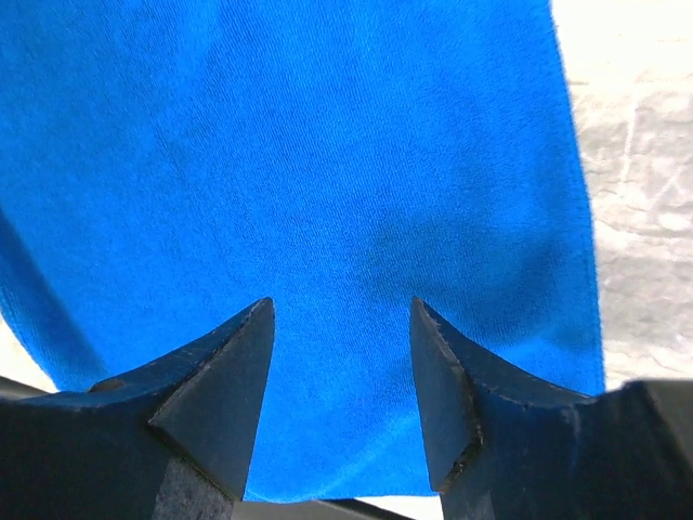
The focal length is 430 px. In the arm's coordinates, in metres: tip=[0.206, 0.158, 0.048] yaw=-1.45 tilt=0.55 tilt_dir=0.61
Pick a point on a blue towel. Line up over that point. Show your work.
Blue towel: pixel (340, 159)
Where the gripper would land: (366, 269)
Error right in the picture: about -0.011 m
Error up in the picture: about 0.046 m
Picture right, in the arm's axes = (cos(yaw), sin(yaw)) = (cos(-1.45), sin(-1.45)) = (0.121, -0.993)
Picture up, in the arm's axes = (-sin(yaw), cos(yaw)) = (0.993, 0.121)
Move = error right * picture right + error up * picture up = -0.011 * (0.121, -0.993) + 0.046 * (0.993, 0.121) = (0.044, 0.016) m
Goal = tip + move = (0.206, 0.158) + (0.044, 0.016) = (0.250, 0.174) m
Length of the move = sqrt(0.044^2 + 0.016^2) = 0.047 m
Lined up before the move (within 0.02 m)? 0.047 >= 0.02, so no
